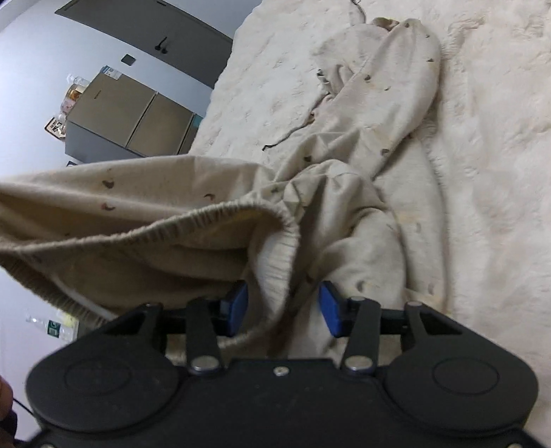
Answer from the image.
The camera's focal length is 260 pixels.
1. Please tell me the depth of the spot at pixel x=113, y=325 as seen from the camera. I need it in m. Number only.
0.070
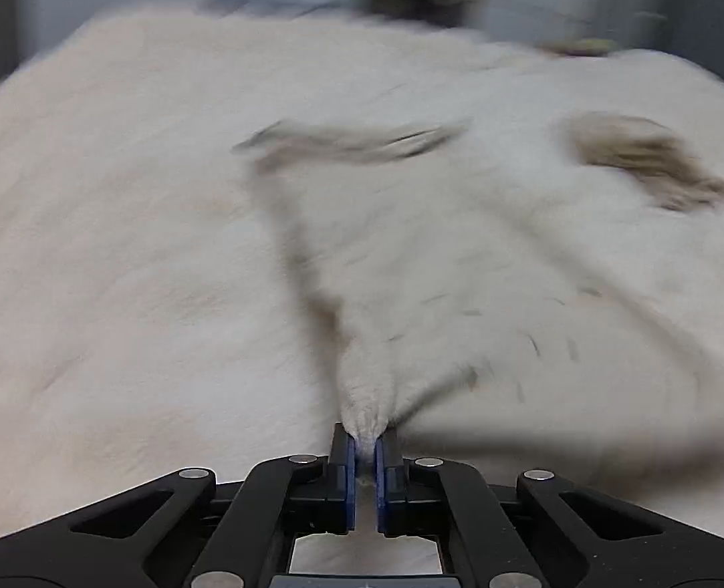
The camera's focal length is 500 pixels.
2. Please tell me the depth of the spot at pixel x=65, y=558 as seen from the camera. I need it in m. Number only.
0.056
